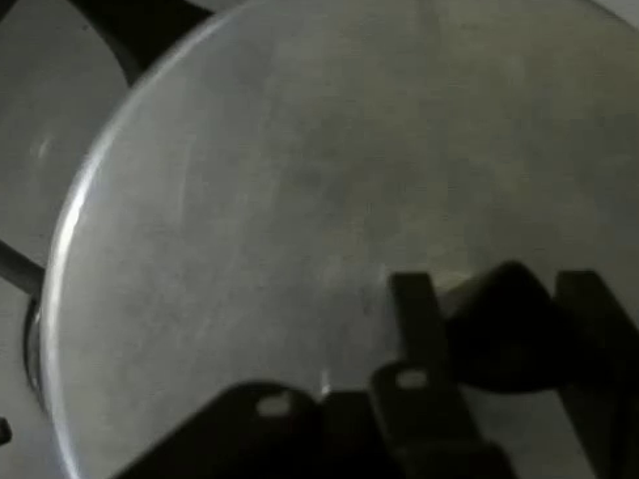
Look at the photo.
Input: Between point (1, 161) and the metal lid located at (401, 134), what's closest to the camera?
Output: Pretty sure it's the metal lid located at (401, 134).
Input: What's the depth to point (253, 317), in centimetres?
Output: It's about 17.1 centimetres away.
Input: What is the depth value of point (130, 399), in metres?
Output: That's 0.166 metres.
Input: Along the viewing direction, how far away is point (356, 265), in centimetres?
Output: Somewhere near 17.6 centimetres.
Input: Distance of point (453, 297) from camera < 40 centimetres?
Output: Yes.
